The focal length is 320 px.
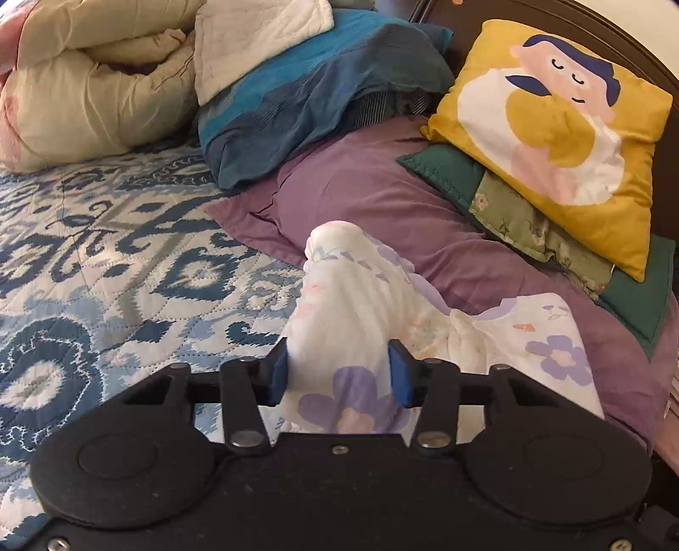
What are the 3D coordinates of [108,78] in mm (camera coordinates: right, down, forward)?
(-386, -324, 338)

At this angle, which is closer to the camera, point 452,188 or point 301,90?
point 452,188

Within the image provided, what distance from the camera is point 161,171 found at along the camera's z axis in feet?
1.449

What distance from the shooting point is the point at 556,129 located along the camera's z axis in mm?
298

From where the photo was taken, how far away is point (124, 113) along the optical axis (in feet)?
1.261

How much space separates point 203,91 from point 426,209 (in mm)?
448

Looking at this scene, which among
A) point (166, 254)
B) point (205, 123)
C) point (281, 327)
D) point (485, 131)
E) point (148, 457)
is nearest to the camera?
point (148, 457)

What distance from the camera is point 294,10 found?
1.305 feet

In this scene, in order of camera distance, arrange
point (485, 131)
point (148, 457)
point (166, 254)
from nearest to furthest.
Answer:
point (148, 457) < point (166, 254) < point (485, 131)

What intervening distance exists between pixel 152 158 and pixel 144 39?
0.235 meters

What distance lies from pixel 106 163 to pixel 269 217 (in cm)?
37.9

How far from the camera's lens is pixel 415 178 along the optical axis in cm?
36.4

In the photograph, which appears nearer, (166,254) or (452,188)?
(166,254)

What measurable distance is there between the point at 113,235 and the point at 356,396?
1.116 ft

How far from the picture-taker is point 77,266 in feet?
0.832

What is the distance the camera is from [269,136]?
0.415 metres

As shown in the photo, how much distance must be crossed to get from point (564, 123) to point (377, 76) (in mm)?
255

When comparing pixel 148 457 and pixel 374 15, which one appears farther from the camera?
pixel 374 15

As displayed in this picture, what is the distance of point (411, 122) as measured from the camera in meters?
0.426

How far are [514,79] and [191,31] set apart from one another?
0.566m

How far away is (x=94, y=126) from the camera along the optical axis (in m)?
0.365

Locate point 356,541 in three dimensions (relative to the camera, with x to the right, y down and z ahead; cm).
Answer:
(0.2, 4.1, 3.6)

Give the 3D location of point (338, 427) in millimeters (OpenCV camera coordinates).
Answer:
(-1, 68, 128)
